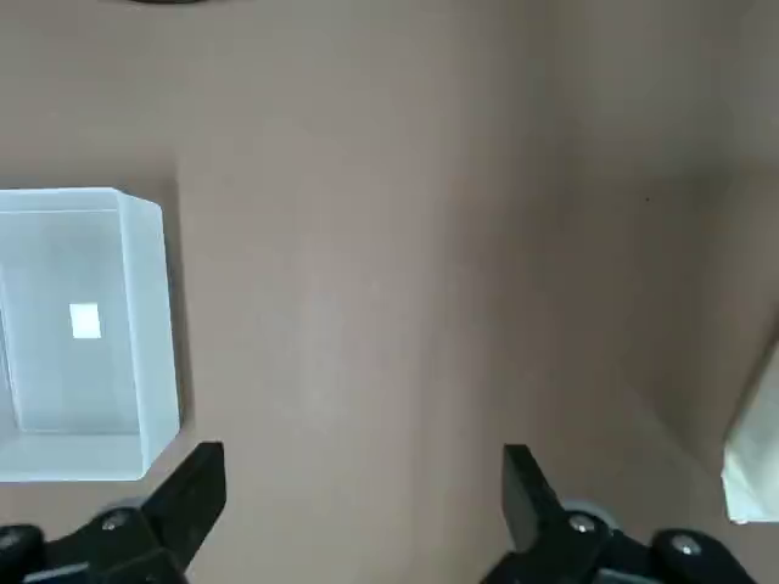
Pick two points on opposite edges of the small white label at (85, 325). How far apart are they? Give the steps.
Physical size ≈ 4.5 cm
Endpoints: (83, 304), (87, 338)
Size in the image = √((87 − 83)² + (338 − 304)²) = 34 px
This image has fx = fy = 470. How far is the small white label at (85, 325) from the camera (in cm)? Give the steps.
Depth = focal length × physical size / size in the image = 470 × 4.5 / 34 = 62.2 cm
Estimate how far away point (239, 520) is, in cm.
64.4
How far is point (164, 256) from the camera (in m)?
0.60
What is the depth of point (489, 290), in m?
0.59
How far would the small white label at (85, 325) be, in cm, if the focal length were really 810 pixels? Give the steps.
Depth = focal length × physical size / size in the image = 810 × 4.5 / 34 = 107.2 cm
